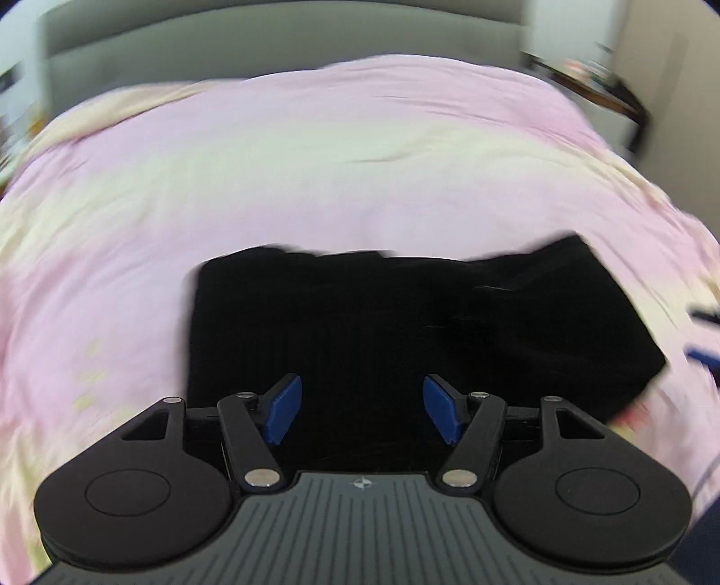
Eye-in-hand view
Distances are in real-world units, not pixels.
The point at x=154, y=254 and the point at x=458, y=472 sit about 35.8 cm from each other.
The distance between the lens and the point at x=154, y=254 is 30.9 cm.
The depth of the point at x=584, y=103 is 97.6 cm.
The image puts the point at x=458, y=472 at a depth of 6.2 cm.
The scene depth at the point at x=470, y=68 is 70.4 cm.
